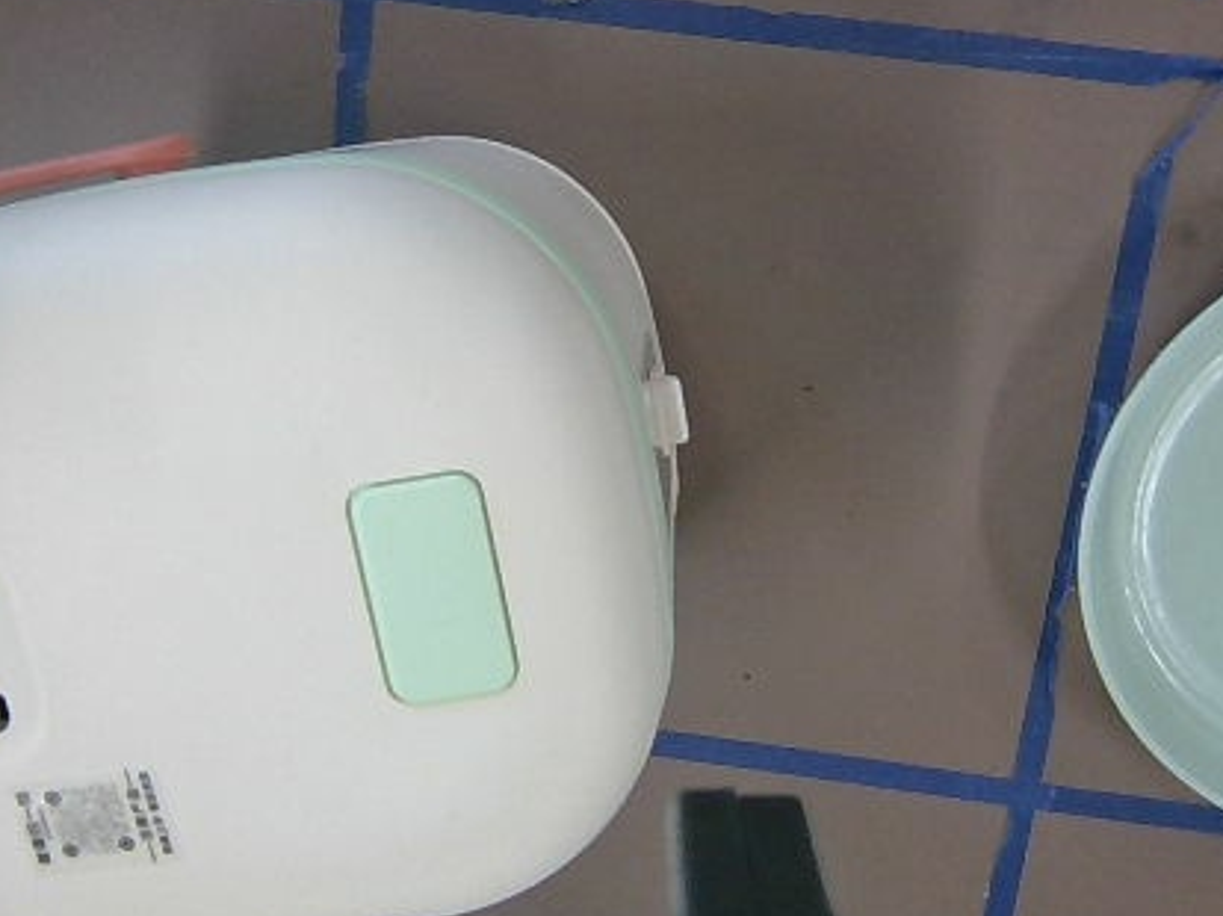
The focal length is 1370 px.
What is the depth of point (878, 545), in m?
0.44
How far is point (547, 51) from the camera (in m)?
0.41
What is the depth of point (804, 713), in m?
0.46
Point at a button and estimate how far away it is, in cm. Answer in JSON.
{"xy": [429, 586], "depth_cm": 25.7}
